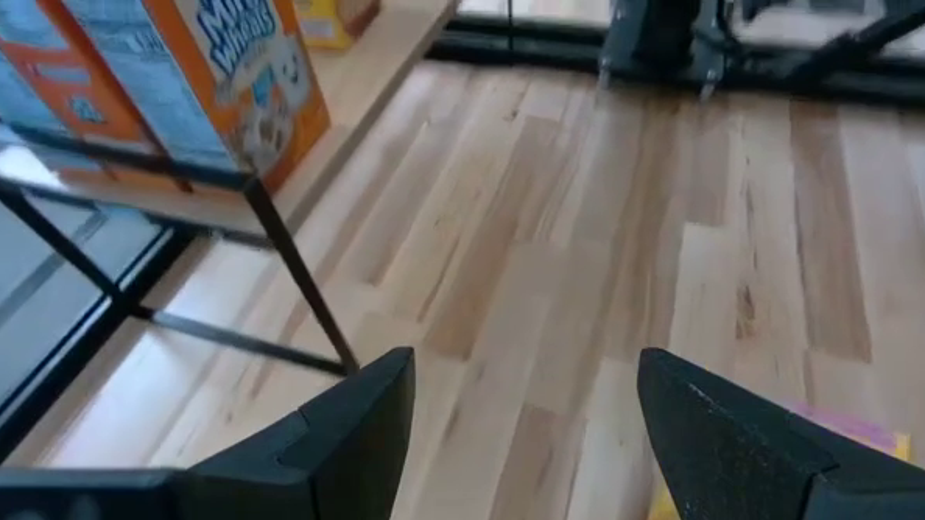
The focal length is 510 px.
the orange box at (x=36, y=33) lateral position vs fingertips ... Left by 7.3 inches
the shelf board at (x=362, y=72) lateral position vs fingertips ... Left by 3.6 inches
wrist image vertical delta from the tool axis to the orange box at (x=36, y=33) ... Up by 3.2 inches
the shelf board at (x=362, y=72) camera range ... 12.6 inches
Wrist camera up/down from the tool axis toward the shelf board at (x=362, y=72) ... Up
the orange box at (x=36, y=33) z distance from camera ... 7.6 inches
